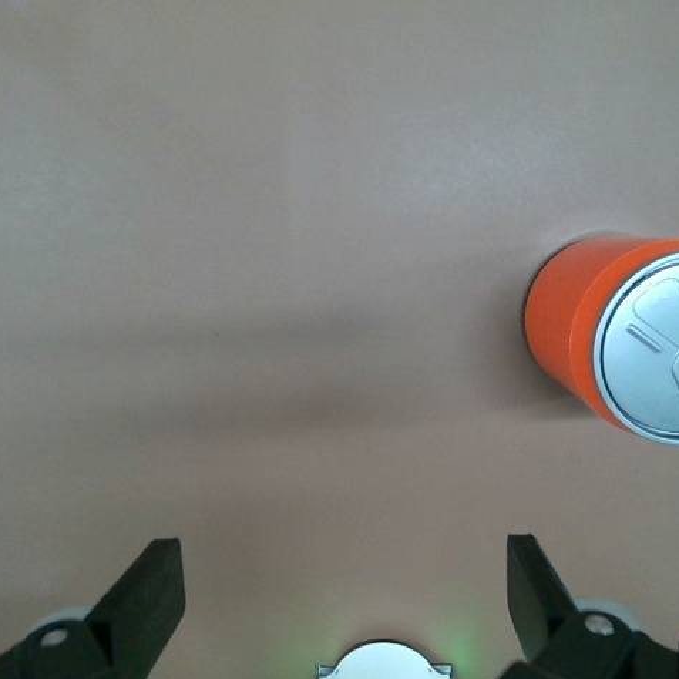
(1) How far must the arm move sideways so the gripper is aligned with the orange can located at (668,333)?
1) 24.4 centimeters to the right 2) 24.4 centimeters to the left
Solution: 1
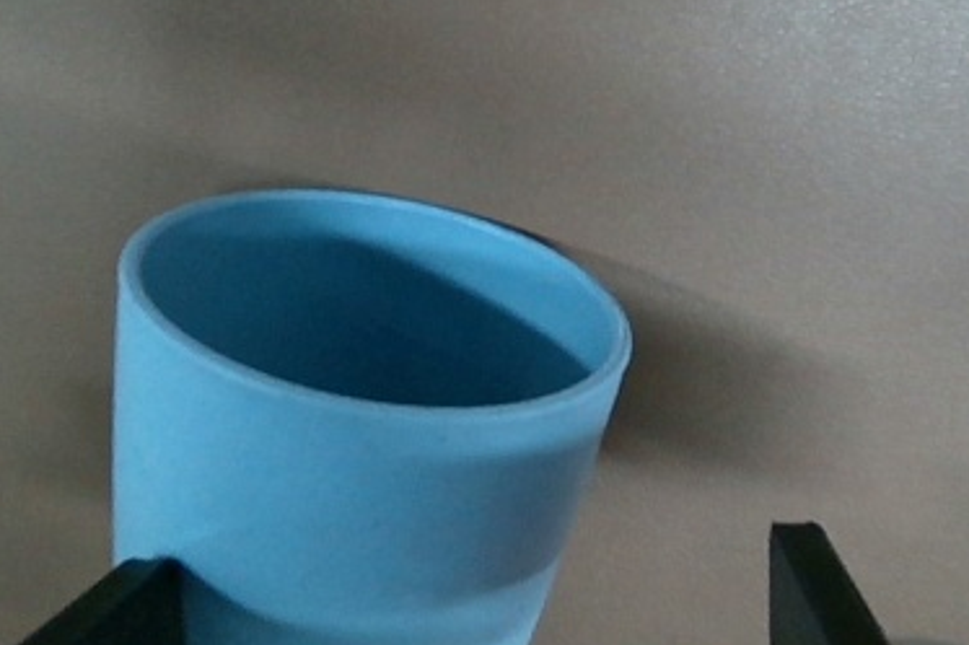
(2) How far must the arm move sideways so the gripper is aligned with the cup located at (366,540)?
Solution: 1.3 centimeters to the left
